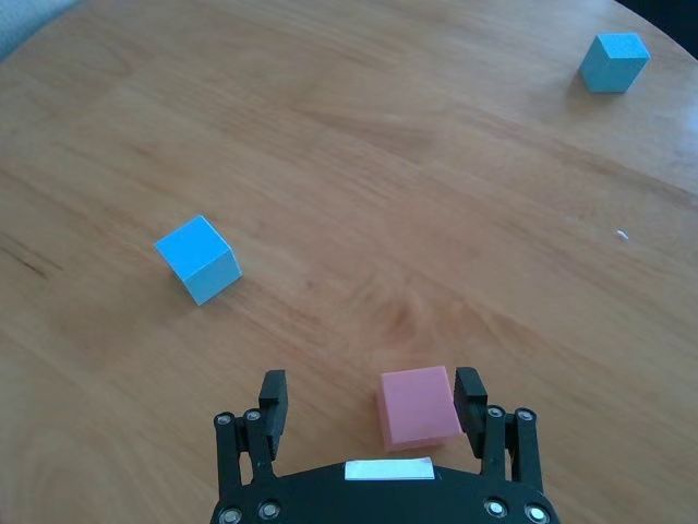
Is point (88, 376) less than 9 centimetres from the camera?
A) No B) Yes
A

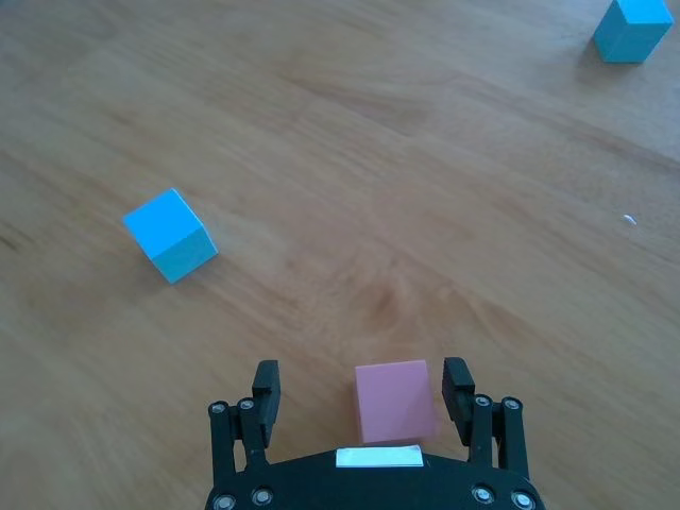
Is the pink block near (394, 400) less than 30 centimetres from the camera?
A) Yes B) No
A

